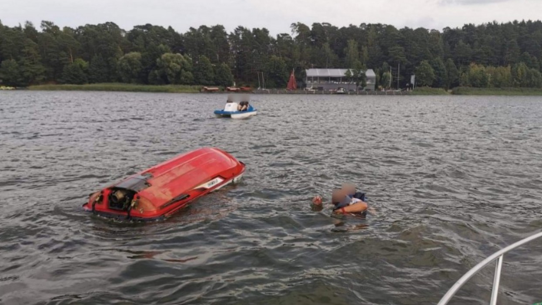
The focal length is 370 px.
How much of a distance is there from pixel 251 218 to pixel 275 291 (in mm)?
3979

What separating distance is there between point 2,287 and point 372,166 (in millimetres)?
14758

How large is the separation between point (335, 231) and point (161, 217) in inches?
193

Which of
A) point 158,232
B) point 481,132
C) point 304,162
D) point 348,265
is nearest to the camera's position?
point 348,265

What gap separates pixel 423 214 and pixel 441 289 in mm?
4338

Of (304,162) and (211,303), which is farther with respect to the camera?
(304,162)

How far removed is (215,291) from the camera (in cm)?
728

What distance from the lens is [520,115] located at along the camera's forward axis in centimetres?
4709

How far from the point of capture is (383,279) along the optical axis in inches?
303

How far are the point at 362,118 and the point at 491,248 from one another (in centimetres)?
3440

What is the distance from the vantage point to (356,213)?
11.1 metres

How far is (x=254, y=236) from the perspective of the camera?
987 centimetres

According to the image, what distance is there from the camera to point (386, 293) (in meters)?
7.18

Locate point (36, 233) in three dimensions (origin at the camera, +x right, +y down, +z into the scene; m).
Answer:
(-6.17, 2.14, 9.86)

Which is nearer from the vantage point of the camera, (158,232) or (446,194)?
(158,232)

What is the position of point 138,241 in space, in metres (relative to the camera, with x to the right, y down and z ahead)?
(-3.31, 2.23, 9.39)

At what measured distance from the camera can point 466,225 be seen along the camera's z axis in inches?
415

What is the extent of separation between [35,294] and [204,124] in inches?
1127

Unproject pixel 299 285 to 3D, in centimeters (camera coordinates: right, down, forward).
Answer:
(57, 267, 751)

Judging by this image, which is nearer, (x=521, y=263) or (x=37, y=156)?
(x=521, y=263)

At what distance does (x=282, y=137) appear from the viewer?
89.2 feet

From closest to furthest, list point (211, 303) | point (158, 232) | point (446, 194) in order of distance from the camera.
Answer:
point (211, 303) < point (158, 232) < point (446, 194)

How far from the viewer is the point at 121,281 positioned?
25.0ft
